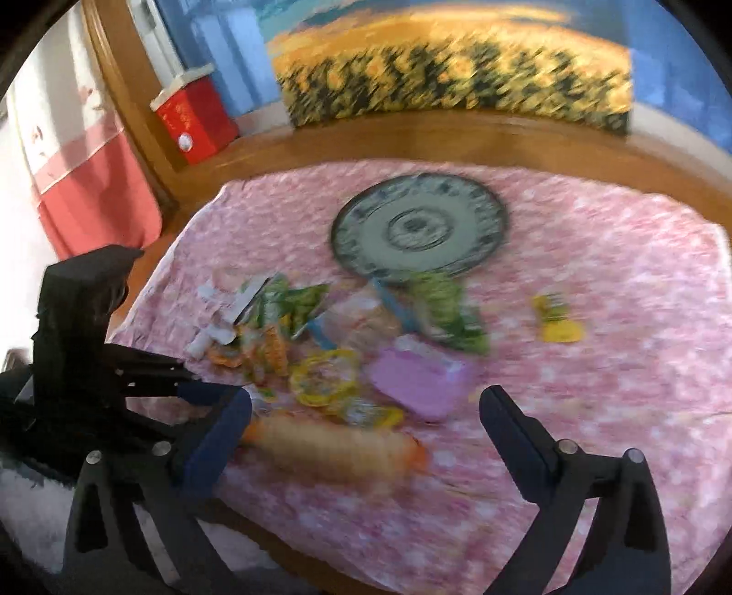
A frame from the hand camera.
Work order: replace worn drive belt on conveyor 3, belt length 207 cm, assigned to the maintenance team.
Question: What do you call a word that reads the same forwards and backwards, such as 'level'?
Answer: A palindrome

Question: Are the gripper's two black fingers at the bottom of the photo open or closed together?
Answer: The gripper's fingers are open.

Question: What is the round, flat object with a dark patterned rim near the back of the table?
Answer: A decorative plate

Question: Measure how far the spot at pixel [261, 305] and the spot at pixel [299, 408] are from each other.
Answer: 8.3 centimeters

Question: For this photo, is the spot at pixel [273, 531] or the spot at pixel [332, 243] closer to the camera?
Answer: the spot at pixel [273, 531]

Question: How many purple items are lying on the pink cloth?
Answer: There is one purple item on the cloth.

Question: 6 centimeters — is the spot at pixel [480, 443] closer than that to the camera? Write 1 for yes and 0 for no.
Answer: 0

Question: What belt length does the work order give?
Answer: The work order gives a belt length of 207 cm.

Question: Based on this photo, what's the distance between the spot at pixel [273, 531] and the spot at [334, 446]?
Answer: 7.0 centimeters

